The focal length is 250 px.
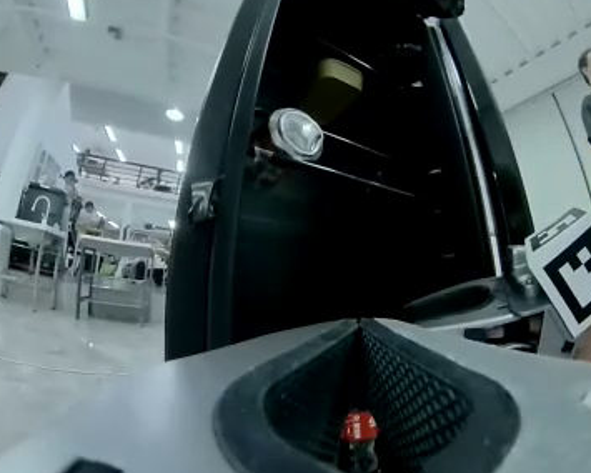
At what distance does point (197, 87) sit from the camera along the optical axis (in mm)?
2896

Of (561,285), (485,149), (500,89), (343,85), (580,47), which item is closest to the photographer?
(561,285)

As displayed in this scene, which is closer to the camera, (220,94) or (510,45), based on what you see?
(220,94)

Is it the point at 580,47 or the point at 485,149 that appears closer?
the point at 485,149

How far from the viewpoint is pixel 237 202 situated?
0.15 m

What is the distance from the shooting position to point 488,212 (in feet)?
0.90

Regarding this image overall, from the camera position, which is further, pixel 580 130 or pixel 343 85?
pixel 580 130

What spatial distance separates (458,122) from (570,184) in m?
2.98

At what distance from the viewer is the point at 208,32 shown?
2.09 metres

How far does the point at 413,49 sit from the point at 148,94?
371.0 cm

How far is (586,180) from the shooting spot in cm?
147.1

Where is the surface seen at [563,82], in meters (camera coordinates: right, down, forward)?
(2.969, -1.691, 1.472)

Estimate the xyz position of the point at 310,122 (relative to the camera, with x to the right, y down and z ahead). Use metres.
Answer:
(0.011, -0.111, 0.233)

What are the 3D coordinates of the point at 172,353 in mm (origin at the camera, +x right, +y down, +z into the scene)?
(-66, 61, 129)

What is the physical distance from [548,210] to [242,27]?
129.59 inches

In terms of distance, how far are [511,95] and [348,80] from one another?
10.837 feet

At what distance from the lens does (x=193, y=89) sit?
2.93 metres

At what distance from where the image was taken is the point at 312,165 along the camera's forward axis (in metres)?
0.22

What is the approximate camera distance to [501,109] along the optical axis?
2.21m

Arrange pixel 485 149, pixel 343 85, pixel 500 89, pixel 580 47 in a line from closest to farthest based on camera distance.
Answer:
pixel 485 149 → pixel 343 85 → pixel 580 47 → pixel 500 89

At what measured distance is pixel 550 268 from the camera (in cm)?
11.1

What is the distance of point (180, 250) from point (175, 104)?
3911 mm

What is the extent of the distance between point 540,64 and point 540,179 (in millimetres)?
1433
